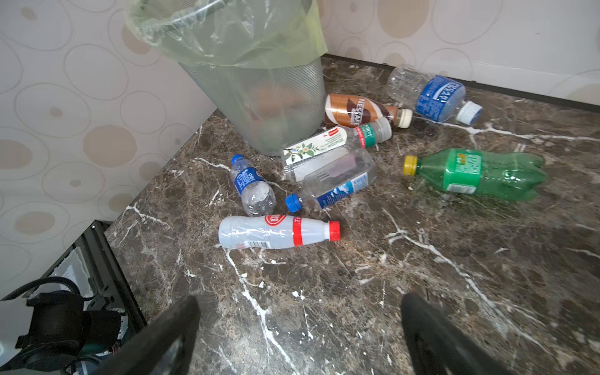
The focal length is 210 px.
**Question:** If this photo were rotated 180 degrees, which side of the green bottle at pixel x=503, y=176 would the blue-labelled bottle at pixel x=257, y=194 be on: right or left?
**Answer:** Right

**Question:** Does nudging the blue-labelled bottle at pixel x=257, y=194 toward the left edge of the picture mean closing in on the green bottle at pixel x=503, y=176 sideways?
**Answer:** No

